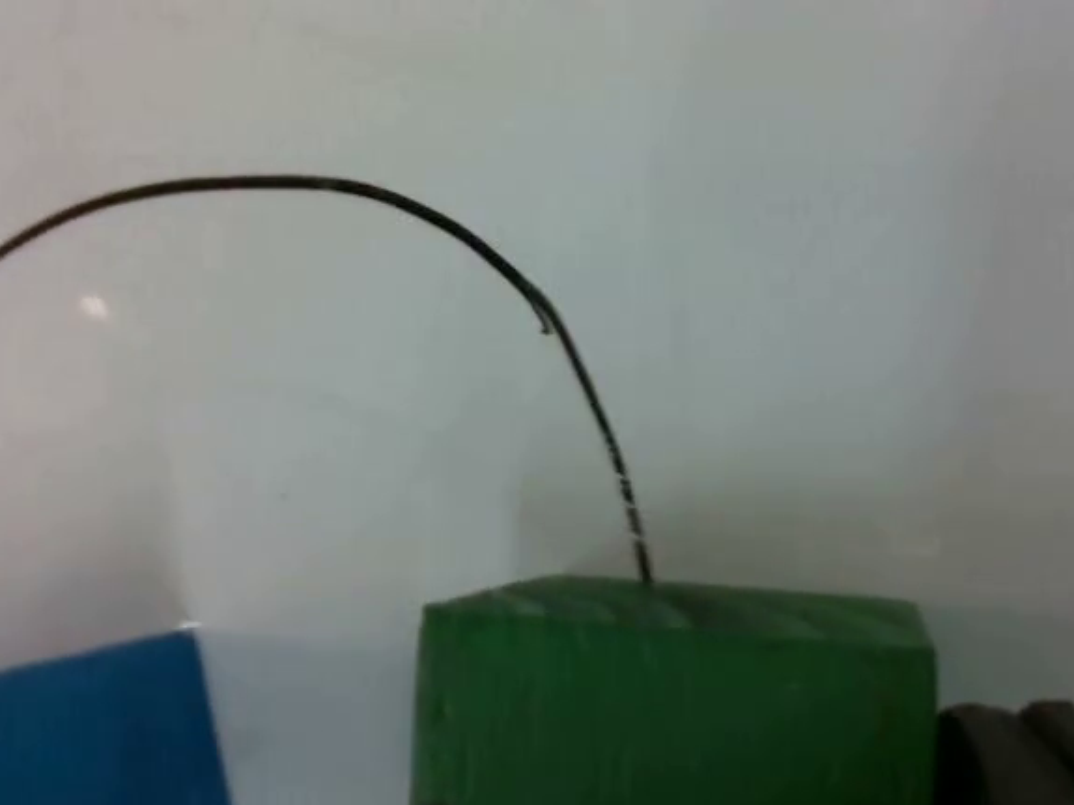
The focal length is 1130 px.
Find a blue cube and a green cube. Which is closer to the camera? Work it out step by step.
Blue cube: at (90, 774), depth ≈ 14.4 cm
Green cube: at (669, 749), depth ≈ 10.7 cm
Comparison: 10.7 < 14.4
Answer: green cube
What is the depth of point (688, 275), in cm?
15.6
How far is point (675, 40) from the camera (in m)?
0.16
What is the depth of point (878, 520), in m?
0.15
